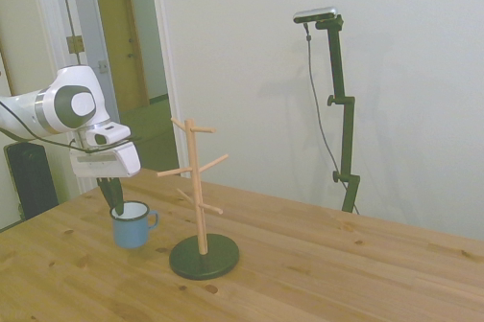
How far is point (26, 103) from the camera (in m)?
0.729
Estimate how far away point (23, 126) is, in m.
0.736
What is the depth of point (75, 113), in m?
0.721
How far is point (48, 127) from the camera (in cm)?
72.5
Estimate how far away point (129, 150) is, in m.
0.799
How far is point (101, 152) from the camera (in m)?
0.827
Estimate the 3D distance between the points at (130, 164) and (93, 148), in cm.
9.6
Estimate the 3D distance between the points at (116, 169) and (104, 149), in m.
0.050
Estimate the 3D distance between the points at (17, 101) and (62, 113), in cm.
11.2
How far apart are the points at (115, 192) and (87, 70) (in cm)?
27.8
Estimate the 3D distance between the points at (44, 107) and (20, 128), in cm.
7.8
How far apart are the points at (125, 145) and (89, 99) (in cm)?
12.0
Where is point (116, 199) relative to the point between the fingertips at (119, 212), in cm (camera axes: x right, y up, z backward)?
-0.2, 3.3, 2.2
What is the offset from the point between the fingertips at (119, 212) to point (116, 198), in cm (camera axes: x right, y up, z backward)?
-0.2, 3.6, 2.2
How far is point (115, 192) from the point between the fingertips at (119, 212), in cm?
5.8
